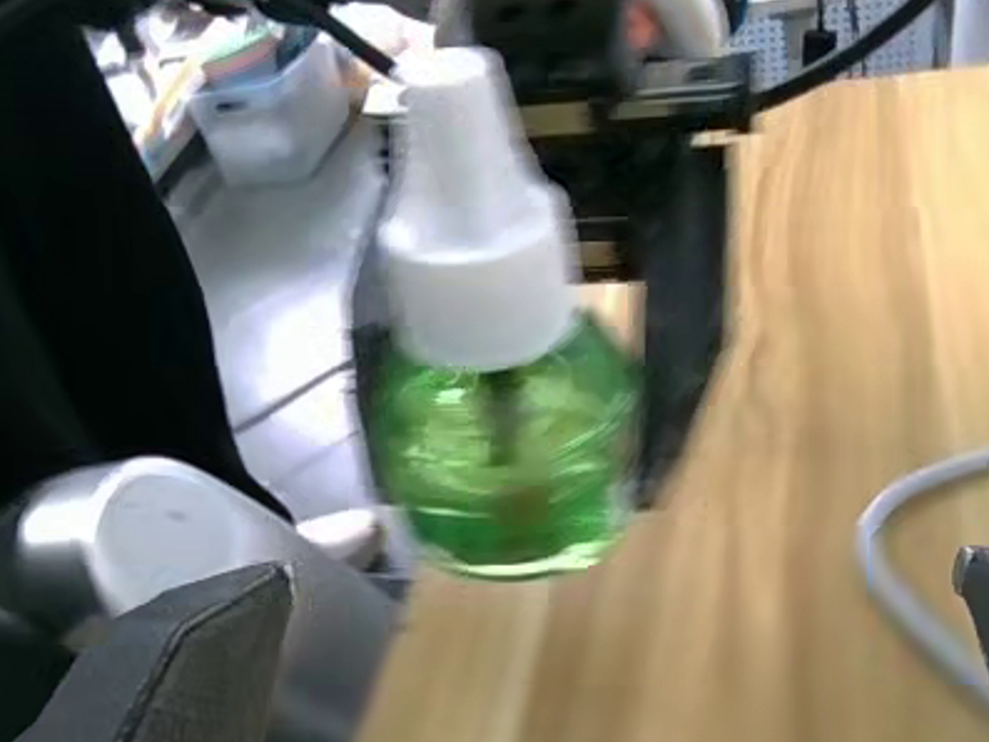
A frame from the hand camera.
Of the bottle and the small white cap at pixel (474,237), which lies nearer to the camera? The small white cap
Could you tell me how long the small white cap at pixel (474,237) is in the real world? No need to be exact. 0.04 meters
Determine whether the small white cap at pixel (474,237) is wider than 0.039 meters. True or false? False
